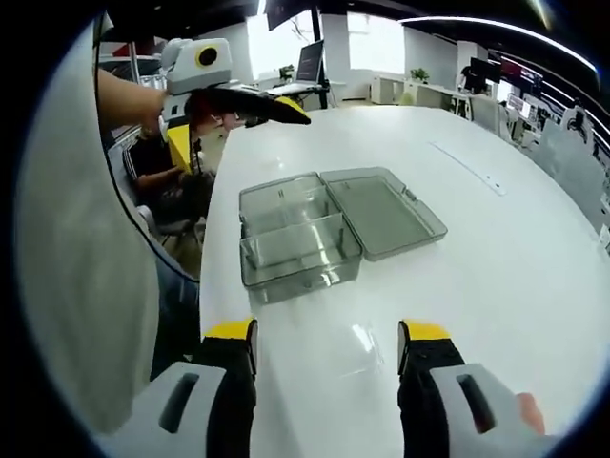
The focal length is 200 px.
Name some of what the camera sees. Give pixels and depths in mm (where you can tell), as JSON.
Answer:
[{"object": "thin strip", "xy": [467, 168], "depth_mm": 379}, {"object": "clear plastic box", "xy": [298, 249]}]

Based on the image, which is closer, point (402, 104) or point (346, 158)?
point (346, 158)

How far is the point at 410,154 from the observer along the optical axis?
1.384 feet

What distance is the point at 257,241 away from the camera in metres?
0.202

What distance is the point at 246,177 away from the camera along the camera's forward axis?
391 mm

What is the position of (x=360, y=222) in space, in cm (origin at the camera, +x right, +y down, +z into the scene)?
(5.1, -1.2, 25.3)

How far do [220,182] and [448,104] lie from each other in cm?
475.2

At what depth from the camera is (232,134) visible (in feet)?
2.180

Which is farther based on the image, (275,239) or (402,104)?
(402,104)

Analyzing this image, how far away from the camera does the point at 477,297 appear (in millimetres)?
176

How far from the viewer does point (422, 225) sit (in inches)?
9.56

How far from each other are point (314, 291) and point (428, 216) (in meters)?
0.175

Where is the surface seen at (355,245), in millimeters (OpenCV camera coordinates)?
(34, 13, 201)

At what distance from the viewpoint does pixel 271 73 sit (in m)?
2.157

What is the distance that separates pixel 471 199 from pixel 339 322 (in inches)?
12.69

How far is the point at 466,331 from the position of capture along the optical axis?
152mm

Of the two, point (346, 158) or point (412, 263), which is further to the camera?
point (346, 158)
